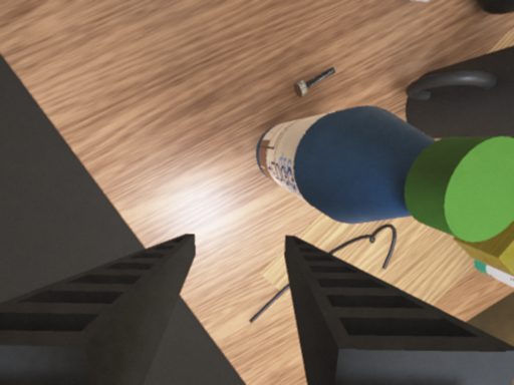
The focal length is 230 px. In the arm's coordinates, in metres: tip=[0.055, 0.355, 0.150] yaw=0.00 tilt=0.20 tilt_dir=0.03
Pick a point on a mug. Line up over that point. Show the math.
Mug: at (465, 101)
Where the gripper would land: (225, 195)
Gap right in the picture ≈ 0.199 m
Gap up in the picture ≈ 0.093 m
Picture right, in the arm's axes = (cos(yaw), sin(yaw)) = (cos(0.00), sin(0.00)) = (1.000, 0.000)
Picture up, in the arm's axes = (-sin(yaw), cos(yaw)) = (0.000, 1.000)
Move = gap right × picture right + gap up × picture up = 0.199 × (1.000, 0.000) + 0.093 × (0.000, 1.000) = (0.199, 0.093) m
Target = tip + move = (0.055, 0.355) + (0.199, 0.093) = (0.254, 0.448) m
Distance to move = √(0.199² + 0.093²) = 0.220 m
Lined up already (within 0.02 m)? 0.220 ≥ 0.02, so no
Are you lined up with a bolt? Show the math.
Bolt: at (309, 83)
Where the gripper would land: (225, 195)
Gap right in the picture ≈ 0.079 m
Gap up in the picture ≈ 0.110 m
Picture right, in the arm's axes = (cos(yaw), sin(yaw)) = (cos(0.00), sin(0.00)) = (1.000, 0.000)
Picture up, in the arm's axes = (-sin(yaw), cos(yaw)) = (0.000, 1.000)
Move = gap right × picture right + gap up × picture up = 0.079 × (1.000, 0.000) + 0.110 × (0.000, 1.000) = (0.079, 0.110) m
Target = tip + move = (0.055, 0.355) + (0.079, 0.110) = (0.134, 0.465) m
Distance to move = √(0.079² + 0.110²) = 0.135 m
Lined up (within 0.02 m)? 0.135 ≥ 0.02, so no
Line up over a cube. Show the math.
Cube: at (493, 250)
Where the gripper would land: (225, 195)
Gap right in the picture ≈ 0.311 m
Gap up in the picture ≈ -0.063 m
Picture right, in the arm's axes = (cos(yaw), sin(yaw)) = (cos(0.00), sin(0.00)) = (1.000, 0.000)
Picture up, in the arm's axes = (-sin(yaw), cos(yaw)) = (0.000, 1.000)
Move = gap right × picture right + gap up × picture up = 0.311 × (1.000, 0.000) + (-0.063) × (0.000, 1.000) = (0.311, -0.063) m
Target = tip + move = (0.055, 0.355) + (0.311, -0.063) = (0.366, 0.292) m
Distance to move = √(0.311² + (-0.063)²) = 0.317 m
Lined up already (within 0.02 m)? 0.317 ≥ 0.02, so no
